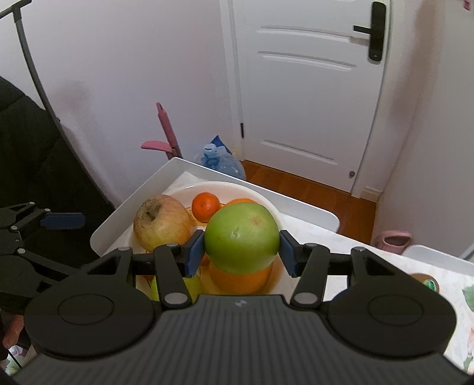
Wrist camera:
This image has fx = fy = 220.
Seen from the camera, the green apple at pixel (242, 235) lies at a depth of 12 centimeters.
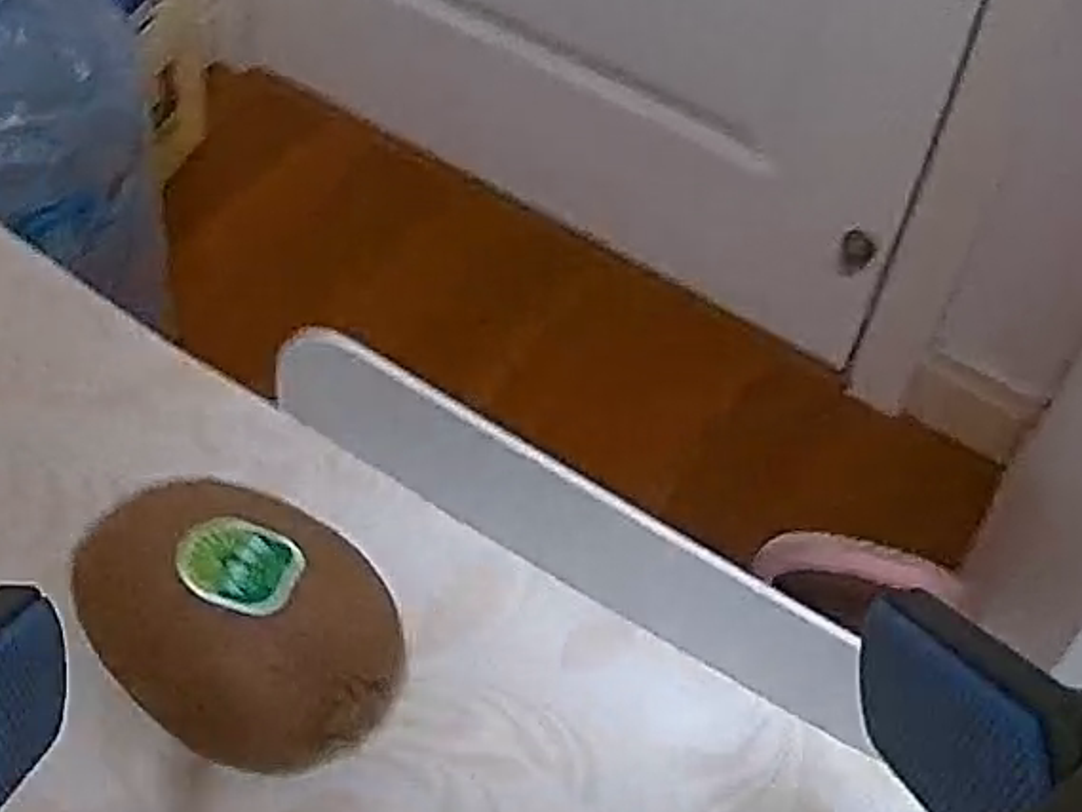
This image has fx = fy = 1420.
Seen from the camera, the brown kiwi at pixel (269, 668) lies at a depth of 23 centimeters.
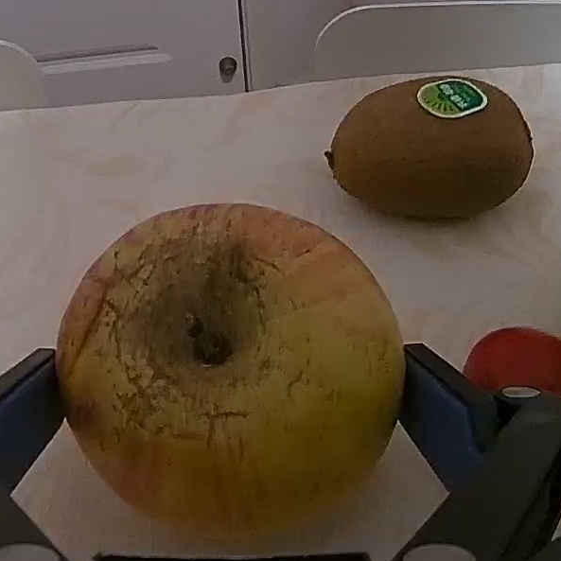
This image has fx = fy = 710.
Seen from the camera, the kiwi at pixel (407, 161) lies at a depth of 20 centimeters.
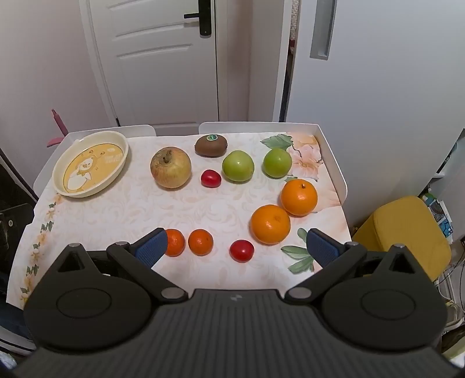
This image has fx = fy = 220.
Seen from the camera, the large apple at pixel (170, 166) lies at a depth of 34 centimeters.
